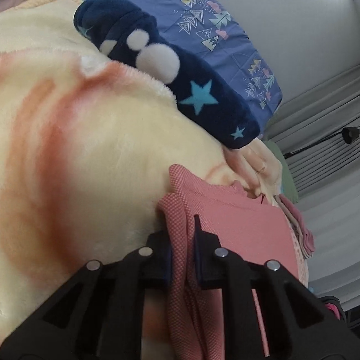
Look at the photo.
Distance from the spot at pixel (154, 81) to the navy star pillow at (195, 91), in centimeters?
7.3 cm

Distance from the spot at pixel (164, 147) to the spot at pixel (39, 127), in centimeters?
10.6 cm

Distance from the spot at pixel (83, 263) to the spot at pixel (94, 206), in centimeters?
3.2 cm

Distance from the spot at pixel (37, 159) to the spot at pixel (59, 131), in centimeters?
2.3 cm

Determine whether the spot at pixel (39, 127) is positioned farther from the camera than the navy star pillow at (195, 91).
no

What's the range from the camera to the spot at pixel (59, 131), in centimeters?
Maybe 7.8 cm.

